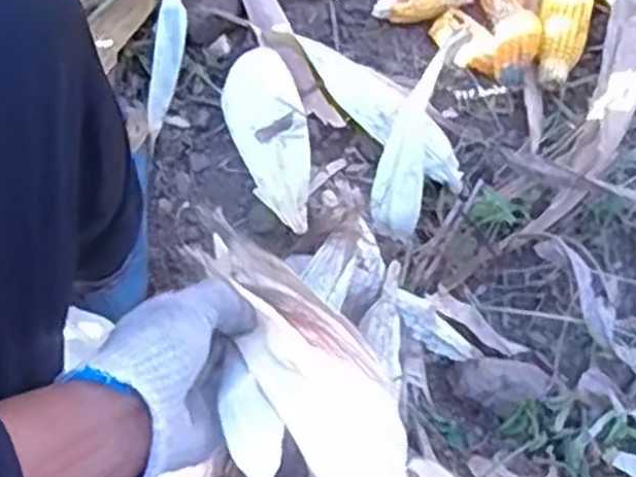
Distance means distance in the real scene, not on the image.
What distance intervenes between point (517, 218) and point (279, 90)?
0.862ft

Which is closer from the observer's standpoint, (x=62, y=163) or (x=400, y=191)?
(x=62, y=163)

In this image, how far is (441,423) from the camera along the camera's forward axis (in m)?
0.724

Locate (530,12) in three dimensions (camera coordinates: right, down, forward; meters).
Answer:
(0.217, -0.231, 0.857)

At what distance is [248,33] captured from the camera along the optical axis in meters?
0.864

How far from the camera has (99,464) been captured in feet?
1.276

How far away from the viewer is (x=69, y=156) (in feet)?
1.268

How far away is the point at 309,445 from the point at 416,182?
36.9 cm

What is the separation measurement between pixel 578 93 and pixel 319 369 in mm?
525

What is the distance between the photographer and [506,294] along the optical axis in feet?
2.573

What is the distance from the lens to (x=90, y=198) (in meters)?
0.424

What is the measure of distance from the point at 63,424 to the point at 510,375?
0.437 m

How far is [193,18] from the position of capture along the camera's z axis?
855 mm

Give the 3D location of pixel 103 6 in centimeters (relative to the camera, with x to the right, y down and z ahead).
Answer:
(-22.2, -23.9, 84.4)

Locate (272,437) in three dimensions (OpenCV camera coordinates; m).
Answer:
(-0.024, 0.106, 0.431)

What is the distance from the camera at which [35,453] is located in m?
0.369

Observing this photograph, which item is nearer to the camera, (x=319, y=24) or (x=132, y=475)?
(x=132, y=475)

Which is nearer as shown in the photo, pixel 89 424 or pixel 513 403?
pixel 89 424

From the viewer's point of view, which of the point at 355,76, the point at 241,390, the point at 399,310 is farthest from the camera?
the point at 355,76

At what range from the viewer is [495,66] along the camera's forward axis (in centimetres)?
85.6

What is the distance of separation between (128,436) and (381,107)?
1.608 feet

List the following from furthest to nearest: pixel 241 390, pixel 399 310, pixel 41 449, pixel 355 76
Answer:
pixel 355 76 > pixel 399 310 > pixel 241 390 > pixel 41 449

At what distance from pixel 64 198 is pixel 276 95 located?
439 mm
